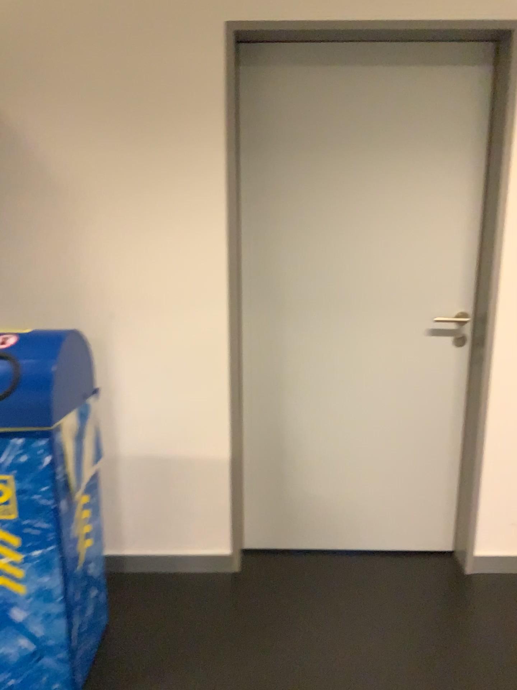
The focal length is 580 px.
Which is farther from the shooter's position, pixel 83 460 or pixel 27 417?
pixel 83 460

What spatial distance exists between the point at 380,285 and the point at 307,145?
585mm

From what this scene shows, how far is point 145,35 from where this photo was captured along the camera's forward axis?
189 centimetres

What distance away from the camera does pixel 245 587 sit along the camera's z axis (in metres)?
2.22

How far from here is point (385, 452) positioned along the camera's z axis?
236 cm

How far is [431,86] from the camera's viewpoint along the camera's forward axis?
6.67 ft

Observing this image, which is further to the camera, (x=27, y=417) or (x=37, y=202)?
(x=37, y=202)

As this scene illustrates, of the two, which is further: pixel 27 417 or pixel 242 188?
pixel 242 188

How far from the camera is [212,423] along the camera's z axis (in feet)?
7.20

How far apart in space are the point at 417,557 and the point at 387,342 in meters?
0.93

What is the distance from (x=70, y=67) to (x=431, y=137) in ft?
4.16

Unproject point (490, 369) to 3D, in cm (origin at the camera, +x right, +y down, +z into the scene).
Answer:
(86, 12, 214)

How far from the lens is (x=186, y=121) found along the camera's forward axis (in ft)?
6.40

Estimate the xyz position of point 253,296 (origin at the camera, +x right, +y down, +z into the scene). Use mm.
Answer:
(-16, -157, 2223)

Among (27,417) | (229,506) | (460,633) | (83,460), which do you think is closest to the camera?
(27,417)

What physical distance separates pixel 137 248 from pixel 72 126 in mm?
453

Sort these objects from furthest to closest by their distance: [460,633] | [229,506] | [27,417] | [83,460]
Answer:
[229,506]
[460,633]
[83,460]
[27,417]

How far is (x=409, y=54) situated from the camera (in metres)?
2.01

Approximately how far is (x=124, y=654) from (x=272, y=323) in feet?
4.11

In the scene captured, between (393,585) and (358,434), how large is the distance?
0.59 m

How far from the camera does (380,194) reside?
2.12 m

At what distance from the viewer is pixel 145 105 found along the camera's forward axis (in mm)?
1938

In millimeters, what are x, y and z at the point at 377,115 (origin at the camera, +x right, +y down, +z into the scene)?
(426, -789, 2059)
